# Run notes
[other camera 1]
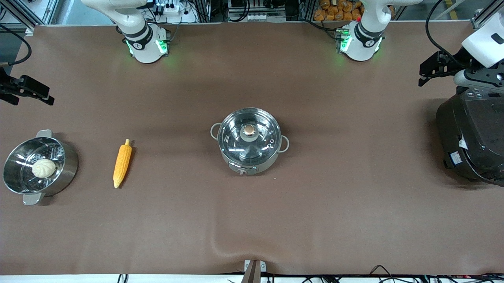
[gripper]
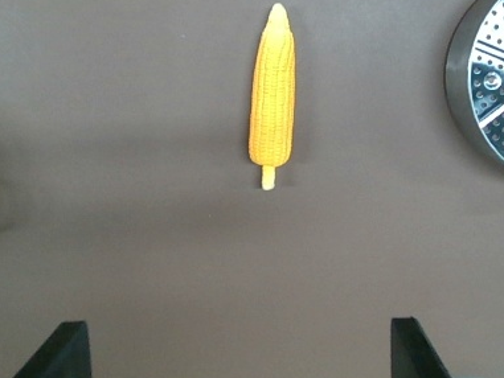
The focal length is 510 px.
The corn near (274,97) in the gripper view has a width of 4.8 cm.
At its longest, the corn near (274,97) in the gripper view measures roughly 20.8 cm.
